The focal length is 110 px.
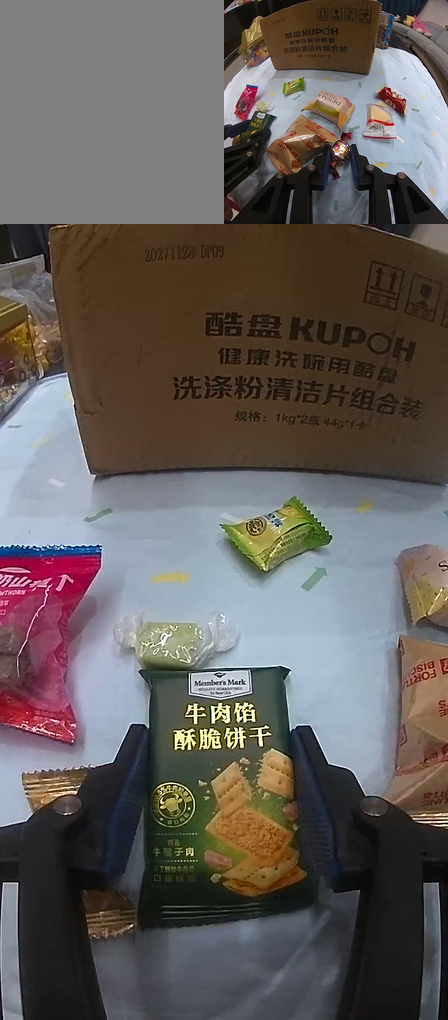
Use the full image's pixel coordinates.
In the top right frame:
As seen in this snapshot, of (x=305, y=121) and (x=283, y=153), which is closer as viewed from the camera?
(x=283, y=153)

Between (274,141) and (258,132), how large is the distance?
47 millimetres

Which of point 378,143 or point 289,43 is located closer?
point 378,143

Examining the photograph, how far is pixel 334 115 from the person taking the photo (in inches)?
5.05

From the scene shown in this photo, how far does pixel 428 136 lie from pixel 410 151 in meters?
0.051

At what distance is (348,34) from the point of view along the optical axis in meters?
0.137

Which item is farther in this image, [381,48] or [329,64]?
[381,48]

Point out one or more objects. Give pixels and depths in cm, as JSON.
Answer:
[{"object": "cheese-like packet", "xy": [379, 120], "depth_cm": 13.5}, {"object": "green packet", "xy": [259, 124], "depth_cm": 13.5}, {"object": "yellow cake packet", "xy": [330, 107], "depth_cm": 12.7}, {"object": "red packet", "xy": [392, 100], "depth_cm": 14.9}, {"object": "round foil-wrapped candy", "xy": [341, 149], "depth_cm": 10.5}, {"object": "gold biscuit bag", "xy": [301, 143], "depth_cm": 9.3}]

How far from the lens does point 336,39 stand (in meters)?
0.148

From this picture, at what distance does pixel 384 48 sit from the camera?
0.290m

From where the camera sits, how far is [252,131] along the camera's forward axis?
0.128 metres

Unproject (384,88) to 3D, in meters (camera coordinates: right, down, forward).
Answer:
(0.079, -0.040, 0.160)

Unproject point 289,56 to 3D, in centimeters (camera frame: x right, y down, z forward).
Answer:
(-10.0, -12.1, 19.2)

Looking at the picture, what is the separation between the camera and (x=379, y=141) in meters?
0.125

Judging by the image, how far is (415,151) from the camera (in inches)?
4.38

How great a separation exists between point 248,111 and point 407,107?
11.73 inches

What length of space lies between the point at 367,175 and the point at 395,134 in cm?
7.6

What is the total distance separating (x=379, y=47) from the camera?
0.950ft
